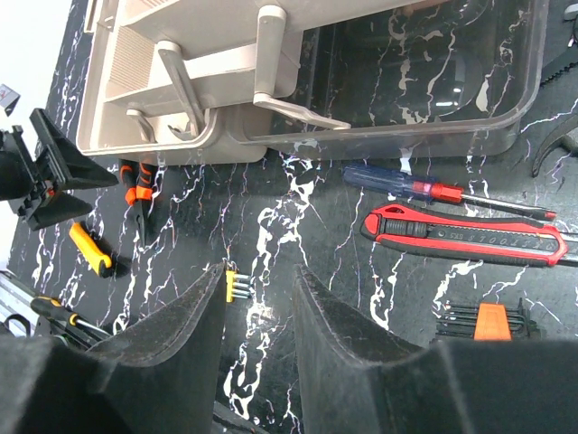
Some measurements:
The axial distance from the jaws to the hammer at (573, 135) is 13.1 cm.
Compared with the fingertips, the hammer at (573, 135) sits off to the side by 22.4 cm right.
